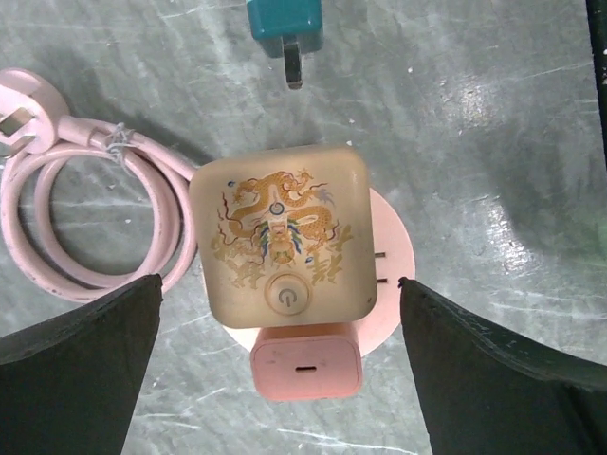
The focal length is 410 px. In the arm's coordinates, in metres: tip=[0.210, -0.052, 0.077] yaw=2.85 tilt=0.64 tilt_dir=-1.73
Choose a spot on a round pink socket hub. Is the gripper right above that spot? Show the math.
Round pink socket hub: at (375, 327)
Going straight down, the gripper lands at: (280, 277)
Error right in the picture ≈ 0.039 m
Error up in the picture ≈ -0.036 m
Picture right, in the arm's axes = (cos(yaw), sin(yaw)) = (cos(2.85), sin(2.85)) = (-0.958, 0.287)
Picture up, in the arm's axes = (-sin(yaw), cos(yaw)) = (-0.287, -0.958)
Move = error right · picture right + error up · picture up = 0.039 · (-0.958, 0.287) + (-0.036) · (-0.287, -0.958) = (-0.027, 0.046) m
Goal = tip + move = (0.210, -0.052) + (-0.027, 0.046) = (0.183, -0.006) m
Length of the move = √((-0.027)² + 0.046²) = 0.053 m
Lined up (within 0.02 m)? 0.053 ≥ 0.02, so no
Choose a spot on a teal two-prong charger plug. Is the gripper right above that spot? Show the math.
Teal two-prong charger plug: at (285, 24)
Going straight down, the gripper lands at: (280, 277)
Error right in the picture ≈ 0.000 m
Error up in the picture ≈ 0.088 m
Picture right, in the arm's axes = (cos(yaw), sin(yaw)) = (cos(2.85), sin(2.85)) = (-0.958, 0.287)
Picture up, in the arm's axes = (-sin(yaw), cos(yaw)) = (-0.287, -0.958)
Move = error right · picture right + error up · picture up = 0.000 · (-0.958, 0.287) + 0.088 · (-0.287, -0.958) = (-0.025, -0.084) m
Goal = tip + move = (0.210, -0.052) + (-0.025, -0.084) = (0.185, -0.136) m
Length of the move = √((-0.025)² + (-0.084)²) = 0.088 m
Lined up (within 0.02 m)? 0.088 ≥ 0.02, so no
